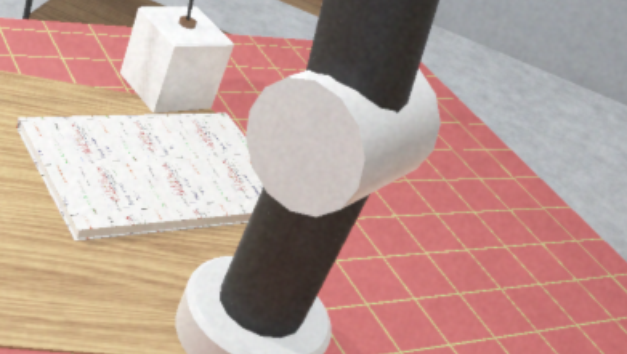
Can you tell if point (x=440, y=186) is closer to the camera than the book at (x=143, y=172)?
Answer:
no
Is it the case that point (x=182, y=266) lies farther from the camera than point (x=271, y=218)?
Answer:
yes
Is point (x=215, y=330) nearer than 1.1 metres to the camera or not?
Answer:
yes
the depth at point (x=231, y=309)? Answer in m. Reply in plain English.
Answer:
Approximately 0.565 metres.
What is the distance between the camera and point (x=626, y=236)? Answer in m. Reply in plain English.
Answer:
Approximately 2.360 metres.
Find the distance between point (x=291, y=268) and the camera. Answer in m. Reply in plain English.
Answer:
0.533 metres or so.
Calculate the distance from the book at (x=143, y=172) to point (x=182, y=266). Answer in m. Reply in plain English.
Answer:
roughly 0.099 metres
